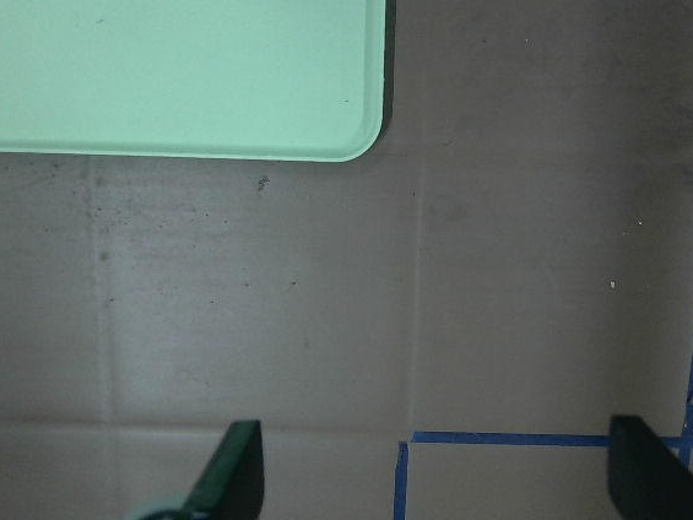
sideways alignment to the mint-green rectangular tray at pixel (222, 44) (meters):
0.135 left
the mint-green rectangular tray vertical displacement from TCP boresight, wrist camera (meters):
0.161 up
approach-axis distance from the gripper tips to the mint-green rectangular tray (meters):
0.276
